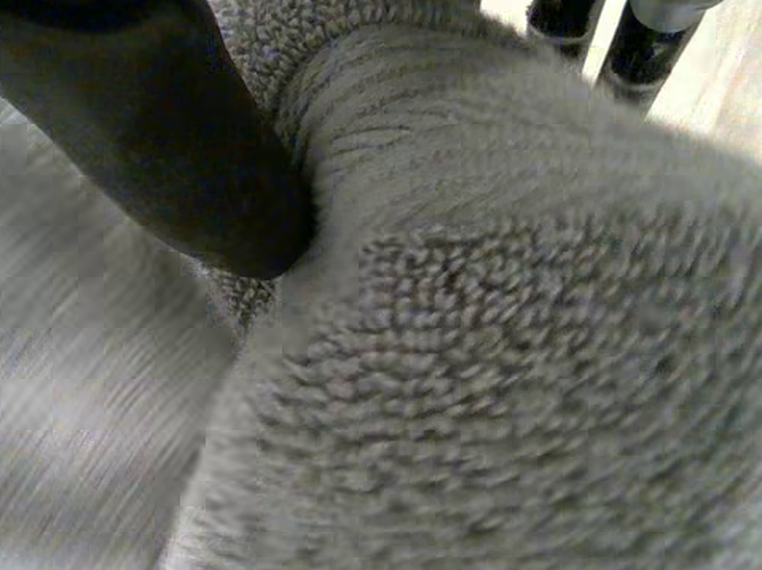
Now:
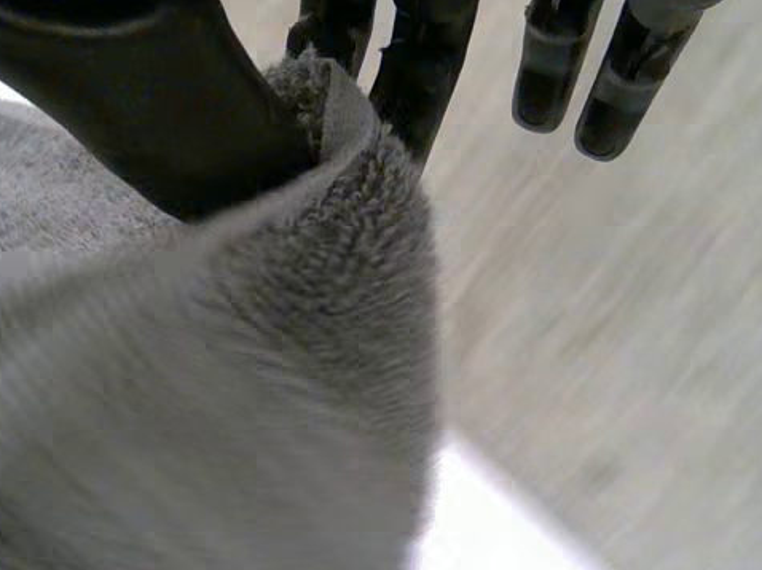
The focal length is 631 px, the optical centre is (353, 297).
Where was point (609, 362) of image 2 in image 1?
out of view
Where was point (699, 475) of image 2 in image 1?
out of view
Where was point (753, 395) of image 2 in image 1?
out of view
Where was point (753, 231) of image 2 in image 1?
out of view
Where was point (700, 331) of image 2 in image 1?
out of view
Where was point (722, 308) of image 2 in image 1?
out of view
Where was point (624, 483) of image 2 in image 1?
out of view
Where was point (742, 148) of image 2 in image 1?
out of view
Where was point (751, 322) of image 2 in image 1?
out of view
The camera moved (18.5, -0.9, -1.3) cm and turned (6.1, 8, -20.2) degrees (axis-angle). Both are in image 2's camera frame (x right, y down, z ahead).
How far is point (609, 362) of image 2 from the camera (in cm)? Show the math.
In image 1: out of view, so can't triangulate
Depth by eye: about 54.5 cm
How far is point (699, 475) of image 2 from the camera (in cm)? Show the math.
In image 1: out of view, so can't triangulate
Depth by eye: about 50.0 cm
